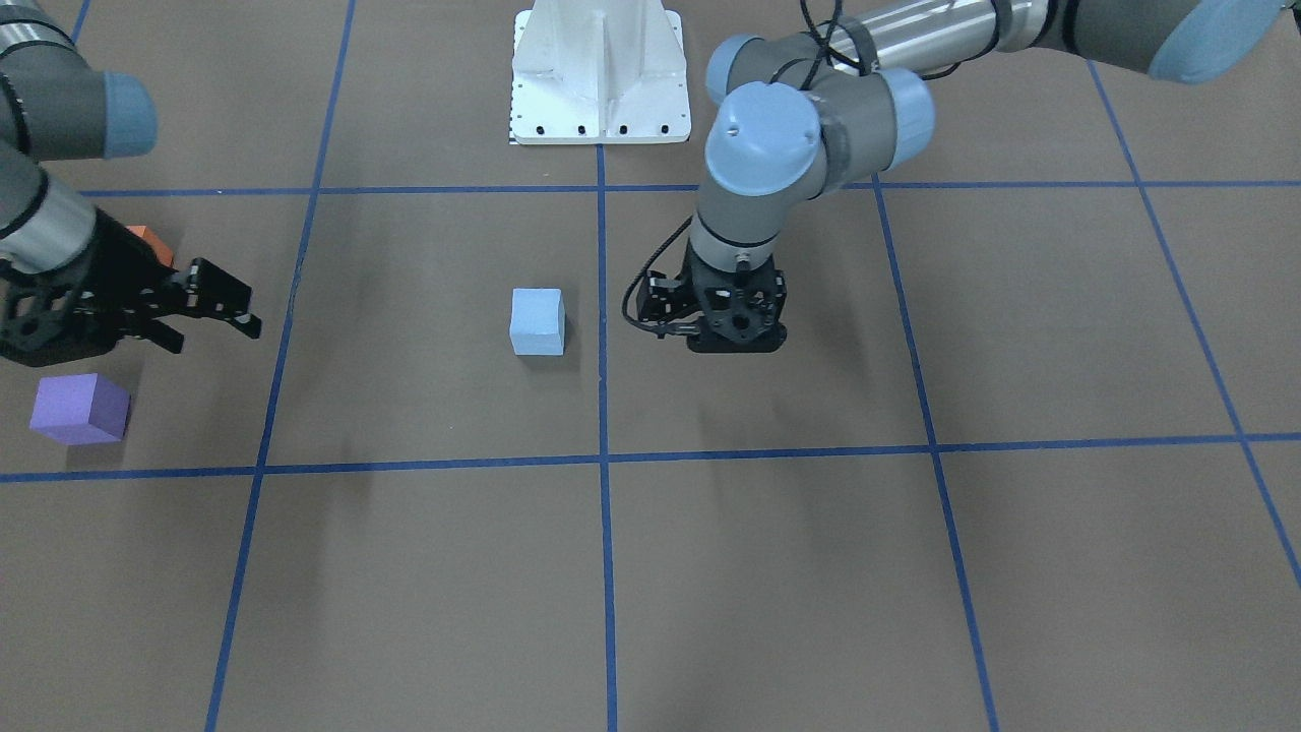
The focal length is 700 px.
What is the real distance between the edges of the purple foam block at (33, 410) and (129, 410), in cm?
8.4
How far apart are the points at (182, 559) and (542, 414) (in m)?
0.417
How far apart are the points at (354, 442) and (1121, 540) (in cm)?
90.6
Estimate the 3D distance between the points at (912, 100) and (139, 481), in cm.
89.1
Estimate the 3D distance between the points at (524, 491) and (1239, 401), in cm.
91.8
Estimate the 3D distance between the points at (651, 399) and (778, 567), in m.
0.249
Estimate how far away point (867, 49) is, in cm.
65.0
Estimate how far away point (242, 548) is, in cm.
77.7
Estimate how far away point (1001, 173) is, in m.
1.045
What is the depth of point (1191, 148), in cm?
108.3
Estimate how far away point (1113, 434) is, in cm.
88.1
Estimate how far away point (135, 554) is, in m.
0.769
